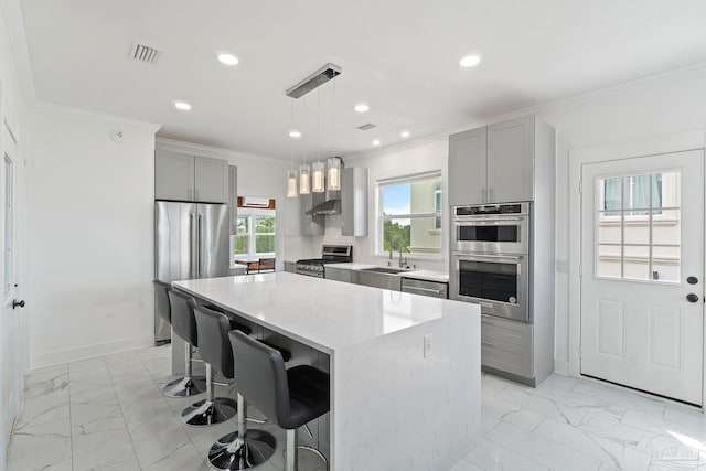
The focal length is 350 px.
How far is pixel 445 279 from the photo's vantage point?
3832 millimetres

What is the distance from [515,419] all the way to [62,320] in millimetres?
4409

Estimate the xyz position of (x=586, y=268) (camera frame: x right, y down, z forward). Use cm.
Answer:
(221, 31, 327)

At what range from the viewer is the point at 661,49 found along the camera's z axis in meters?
2.44

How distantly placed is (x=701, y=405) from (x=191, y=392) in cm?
408

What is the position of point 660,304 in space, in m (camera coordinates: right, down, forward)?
(2.55, 0.58, 2.87)

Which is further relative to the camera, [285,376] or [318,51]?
[318,51]

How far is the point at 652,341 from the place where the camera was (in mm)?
2902

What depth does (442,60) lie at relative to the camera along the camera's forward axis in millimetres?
2588

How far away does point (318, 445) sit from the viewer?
2.18 m

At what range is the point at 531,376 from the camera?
310 cm

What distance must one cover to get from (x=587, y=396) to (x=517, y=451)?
1.21 meters

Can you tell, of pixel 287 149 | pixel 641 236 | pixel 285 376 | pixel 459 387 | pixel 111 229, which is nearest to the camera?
pixel 285 376

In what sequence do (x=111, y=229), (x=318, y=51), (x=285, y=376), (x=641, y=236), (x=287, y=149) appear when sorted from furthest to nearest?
1. (x=287, y=149)
2. (x=111, y=229)
3. (x=641, y=236)
4. (x=318, y=51)
5. (x=285, y=376)

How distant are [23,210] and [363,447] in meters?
3.72

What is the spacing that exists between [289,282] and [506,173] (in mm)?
2282

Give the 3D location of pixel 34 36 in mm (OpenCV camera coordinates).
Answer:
(-2128, -1328, 2311)

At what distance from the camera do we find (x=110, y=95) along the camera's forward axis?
327cm

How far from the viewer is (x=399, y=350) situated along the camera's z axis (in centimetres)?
169

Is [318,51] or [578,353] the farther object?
[578,353]

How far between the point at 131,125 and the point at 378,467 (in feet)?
14.1

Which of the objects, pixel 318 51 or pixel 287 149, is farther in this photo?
pixel 287 149

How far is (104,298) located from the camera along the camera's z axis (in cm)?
385
